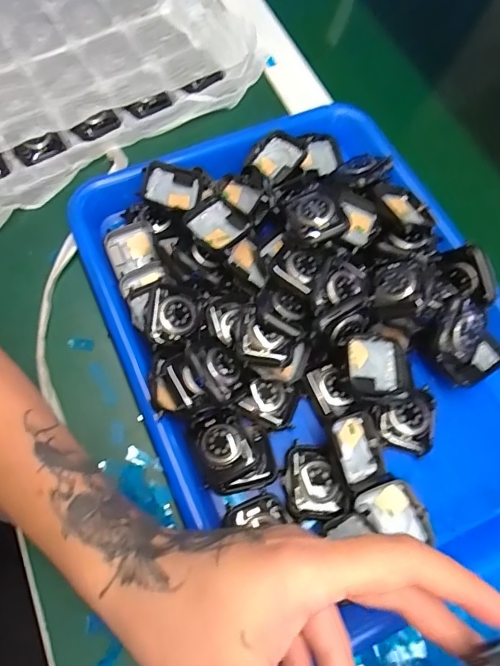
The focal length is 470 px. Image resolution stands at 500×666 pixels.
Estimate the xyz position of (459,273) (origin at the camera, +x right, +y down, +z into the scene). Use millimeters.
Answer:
(139, -41, 339)

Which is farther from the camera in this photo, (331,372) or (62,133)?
(62,133)

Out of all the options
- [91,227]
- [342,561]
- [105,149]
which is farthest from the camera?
[105,149]

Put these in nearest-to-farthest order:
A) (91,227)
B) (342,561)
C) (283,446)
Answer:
(342,561) → (283,446) → (91,227)

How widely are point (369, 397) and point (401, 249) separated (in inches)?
4.18

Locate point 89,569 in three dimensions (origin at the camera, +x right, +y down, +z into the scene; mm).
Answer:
(-69, 100, 197)

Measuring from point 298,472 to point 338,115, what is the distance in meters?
0.274

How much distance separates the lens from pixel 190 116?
39.6 cm

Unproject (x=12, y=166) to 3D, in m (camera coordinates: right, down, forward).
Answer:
(-0.188, -0.133, 0.352)

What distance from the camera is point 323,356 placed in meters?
0.322

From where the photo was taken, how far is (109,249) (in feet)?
1.092

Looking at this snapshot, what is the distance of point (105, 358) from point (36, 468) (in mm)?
112

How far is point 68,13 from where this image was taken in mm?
414

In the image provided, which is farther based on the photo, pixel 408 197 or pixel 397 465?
pixel 408 197

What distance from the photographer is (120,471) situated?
0.959ft

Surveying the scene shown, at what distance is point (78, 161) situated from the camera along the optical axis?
0.365 metres

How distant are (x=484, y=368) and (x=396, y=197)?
13.4 centimetres

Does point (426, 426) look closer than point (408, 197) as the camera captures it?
Yes

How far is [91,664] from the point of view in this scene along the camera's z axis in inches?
10.06

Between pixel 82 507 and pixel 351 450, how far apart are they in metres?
0.168

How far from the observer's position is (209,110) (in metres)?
0.400

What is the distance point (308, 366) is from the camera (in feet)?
1.053

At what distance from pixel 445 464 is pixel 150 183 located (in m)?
0.277
